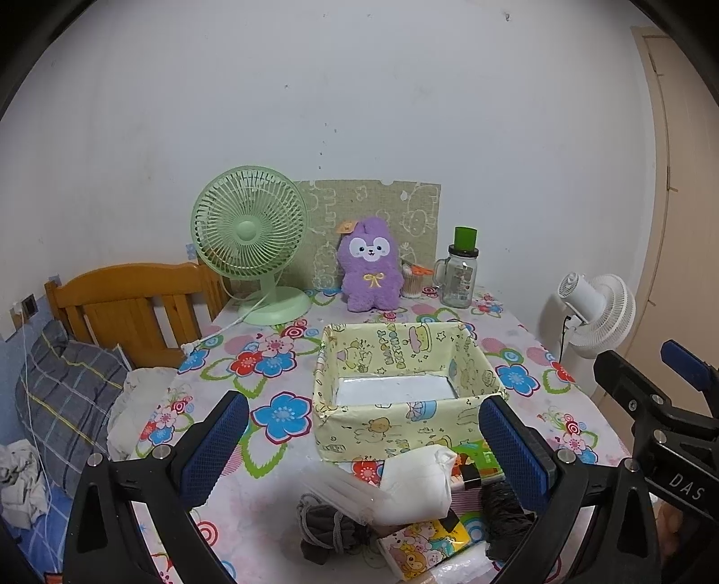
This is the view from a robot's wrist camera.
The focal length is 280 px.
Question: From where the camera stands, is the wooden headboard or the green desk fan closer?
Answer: green desk fan

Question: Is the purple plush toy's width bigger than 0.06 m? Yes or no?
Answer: Yes

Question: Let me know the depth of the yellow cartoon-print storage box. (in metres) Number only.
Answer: 0.250

